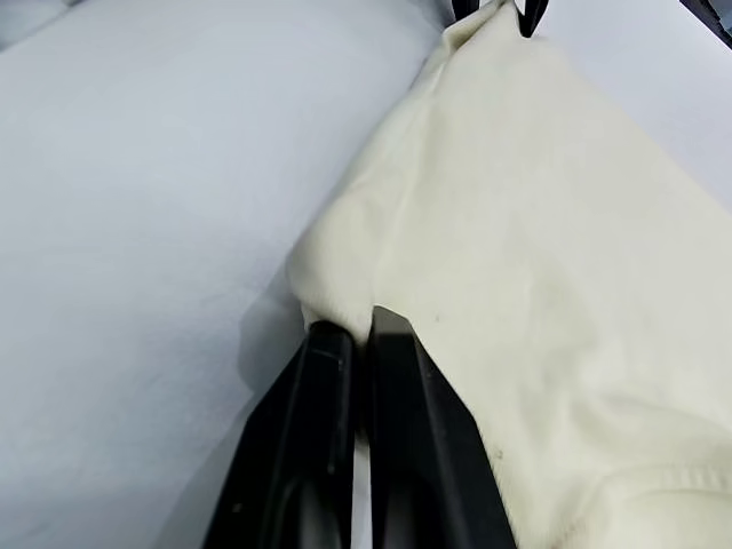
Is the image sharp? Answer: No, it looks rather soft, with little fine detail visible in the fabric.
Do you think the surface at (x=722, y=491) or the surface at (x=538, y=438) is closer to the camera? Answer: surface at (x=538, y=438)
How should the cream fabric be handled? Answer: Pinch it firmly by the edge and lift slowly so it doesn't slip or bunch up.
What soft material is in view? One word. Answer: Fabric
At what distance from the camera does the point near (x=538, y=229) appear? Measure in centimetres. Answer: 14.3
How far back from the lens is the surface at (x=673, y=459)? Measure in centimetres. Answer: 13.0
